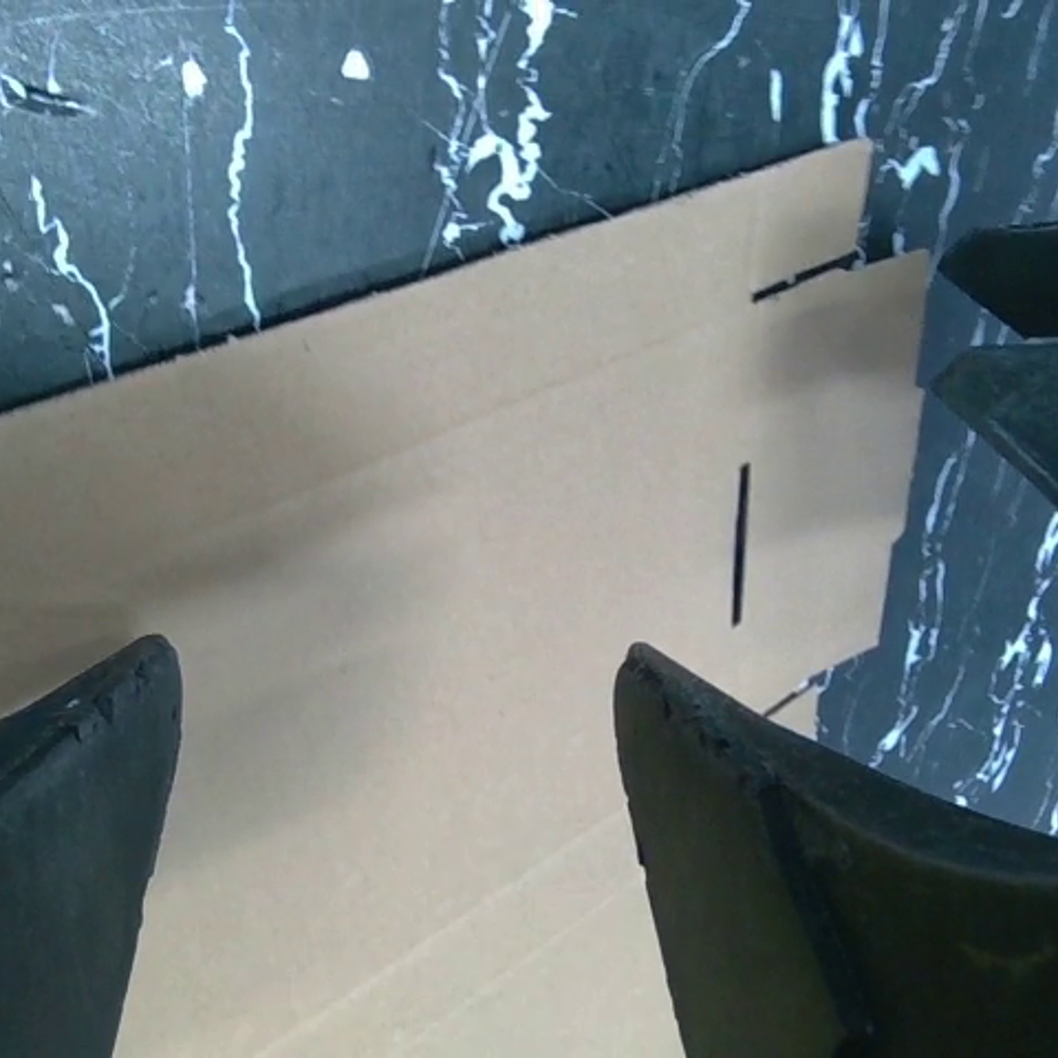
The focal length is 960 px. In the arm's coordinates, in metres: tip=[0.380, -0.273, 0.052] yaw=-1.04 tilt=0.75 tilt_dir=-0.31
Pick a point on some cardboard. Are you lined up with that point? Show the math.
Cardboard: at (402, 497)
Spot straight below the gripper: (293, 576)
Gap right in the image ≈ 0.024 m
Gap up in the image ≈ 0.011 m
Image right, in the arm's axes = (cos(yaw), sin(yaw)) = (cos(-1.04), sin(-1.04)) = (0.506, -0.862)
Image up, in the arm's axes = (-sin(yaw), cos(yaw)) = (0.862, 0.506)
Move = gap right × image right + gap up × image up = 0.024 × (0.506, -0.862) + 0.011 × (0.862, 0.506) = (0.022, -0.015) m
Goal = tip + move = (0.380, -0.273) + (0.022, -0.015) = (0.402, -0.288) m
Length of the move = √(0.022² + (-0.015)²) = 0.027 m
Lined up (within 0.02 m)? 0.027 ≥ 0.02, so no
